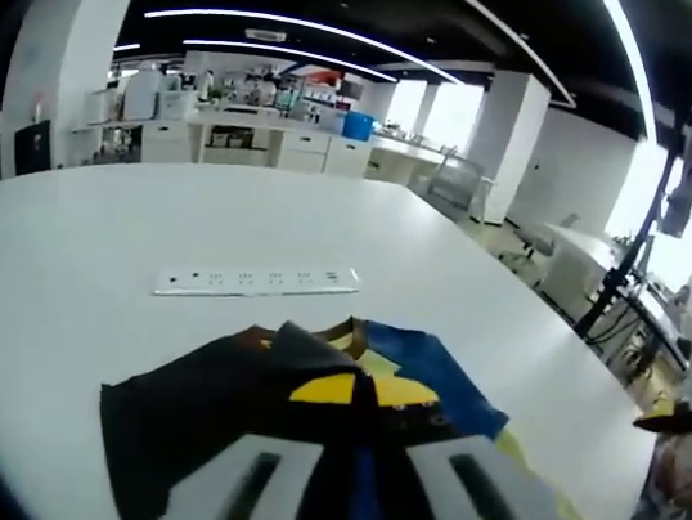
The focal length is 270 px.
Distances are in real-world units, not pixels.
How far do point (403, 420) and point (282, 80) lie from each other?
6.149 metres

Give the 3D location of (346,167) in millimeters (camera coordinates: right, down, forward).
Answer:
(0, -819, 2337)

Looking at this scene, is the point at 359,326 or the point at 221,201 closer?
the point at 359,326

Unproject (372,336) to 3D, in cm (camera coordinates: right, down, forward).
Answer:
(3.1, 9.1, 31.4)

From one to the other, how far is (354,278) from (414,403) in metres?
0.339

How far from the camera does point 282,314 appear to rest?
0.321 metres

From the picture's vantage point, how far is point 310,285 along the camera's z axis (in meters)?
0.383

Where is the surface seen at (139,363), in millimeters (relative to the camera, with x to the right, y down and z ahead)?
(-209, 101, 200)

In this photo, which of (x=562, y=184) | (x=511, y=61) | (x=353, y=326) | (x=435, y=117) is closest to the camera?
(x=353, y=326)

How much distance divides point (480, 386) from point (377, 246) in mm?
330

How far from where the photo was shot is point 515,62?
9.455 feet

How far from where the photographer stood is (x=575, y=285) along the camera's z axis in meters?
1.928

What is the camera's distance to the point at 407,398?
8.8 centimetres

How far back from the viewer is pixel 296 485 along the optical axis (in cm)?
4.6

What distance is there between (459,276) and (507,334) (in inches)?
6.50

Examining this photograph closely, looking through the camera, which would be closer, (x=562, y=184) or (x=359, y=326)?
(x=359, y=326)

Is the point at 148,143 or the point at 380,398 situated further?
the point at 148,143

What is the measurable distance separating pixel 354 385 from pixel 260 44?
7016 millimetres

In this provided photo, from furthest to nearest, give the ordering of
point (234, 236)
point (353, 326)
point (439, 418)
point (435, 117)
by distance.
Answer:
point (435, 117) → point (234, 236) → point (353, 326) → point (439, 418)

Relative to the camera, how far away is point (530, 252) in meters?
2.720

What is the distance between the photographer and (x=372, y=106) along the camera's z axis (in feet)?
20.838

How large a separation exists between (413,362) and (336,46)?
7.224 metres

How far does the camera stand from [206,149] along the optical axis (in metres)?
3.816
